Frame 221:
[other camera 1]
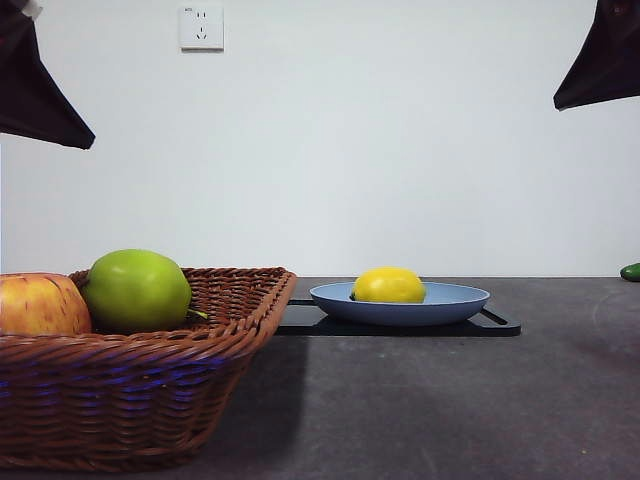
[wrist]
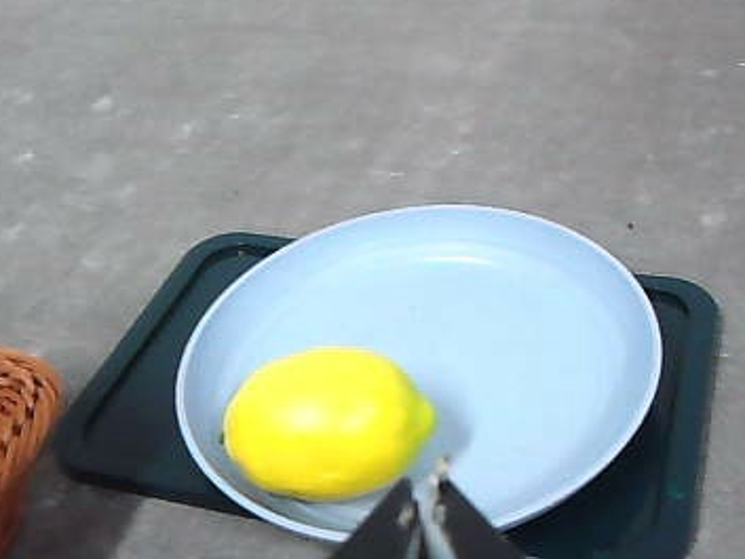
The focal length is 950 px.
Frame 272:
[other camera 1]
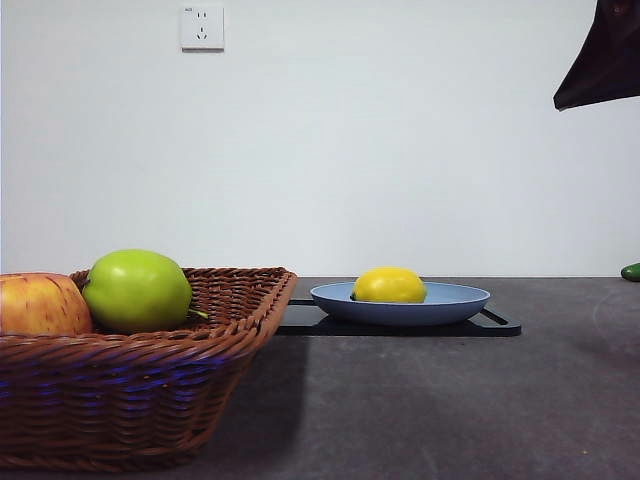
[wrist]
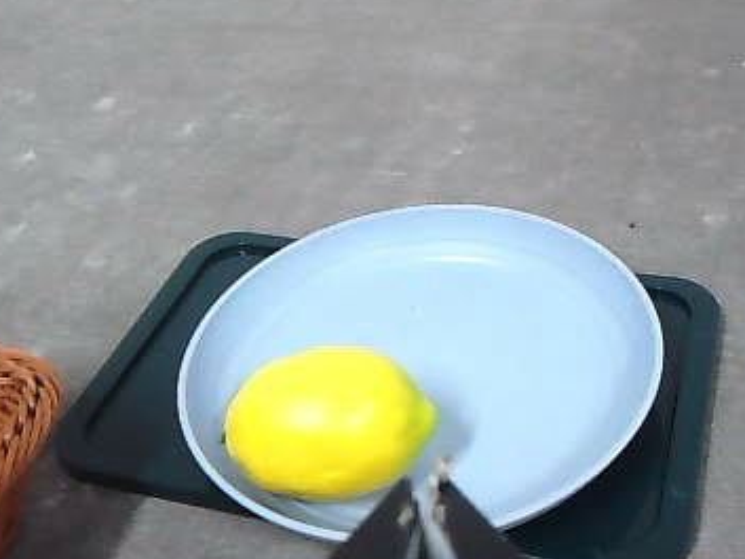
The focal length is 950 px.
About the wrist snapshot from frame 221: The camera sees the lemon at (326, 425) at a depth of thirty-four centimetres.
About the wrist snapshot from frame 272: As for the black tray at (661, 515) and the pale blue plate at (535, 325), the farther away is the pale blue plate.
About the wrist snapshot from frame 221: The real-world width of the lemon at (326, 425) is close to eight centimetres.
